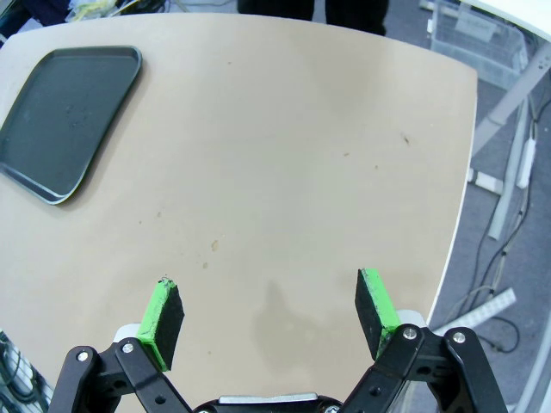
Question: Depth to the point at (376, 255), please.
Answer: 29.1 cm

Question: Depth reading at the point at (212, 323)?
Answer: 30.5 cm

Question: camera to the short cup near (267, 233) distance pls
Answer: not in frame

